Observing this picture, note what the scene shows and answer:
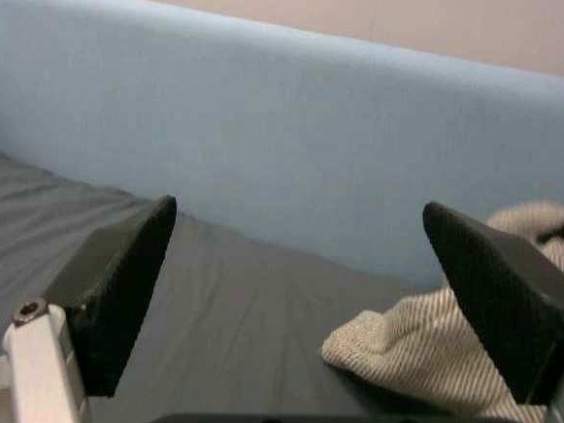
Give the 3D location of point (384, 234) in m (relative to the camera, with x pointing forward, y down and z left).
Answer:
(0.721, 0.038, -0.231)

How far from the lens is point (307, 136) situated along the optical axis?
0.708 m

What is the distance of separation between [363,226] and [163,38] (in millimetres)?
565

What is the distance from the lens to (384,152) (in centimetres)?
68.6

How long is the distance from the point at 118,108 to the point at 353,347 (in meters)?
0.698

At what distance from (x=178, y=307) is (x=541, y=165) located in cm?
71.8

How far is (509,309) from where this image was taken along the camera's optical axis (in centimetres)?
8.7

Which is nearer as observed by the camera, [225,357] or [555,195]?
[225,357]

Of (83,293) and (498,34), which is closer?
(83,293)

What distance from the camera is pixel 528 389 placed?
0.082 metres

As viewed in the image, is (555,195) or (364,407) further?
(555,195)

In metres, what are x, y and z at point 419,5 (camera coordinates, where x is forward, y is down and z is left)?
(0.738, -0.359, -0.319)

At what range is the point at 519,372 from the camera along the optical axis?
85 mm

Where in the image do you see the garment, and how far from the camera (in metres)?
(402,349), 0.377 metres

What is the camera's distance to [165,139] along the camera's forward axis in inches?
30.29

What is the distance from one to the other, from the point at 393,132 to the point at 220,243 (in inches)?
16.03

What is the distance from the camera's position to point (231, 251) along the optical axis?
649 millimetres

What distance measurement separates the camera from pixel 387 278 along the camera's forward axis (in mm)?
713
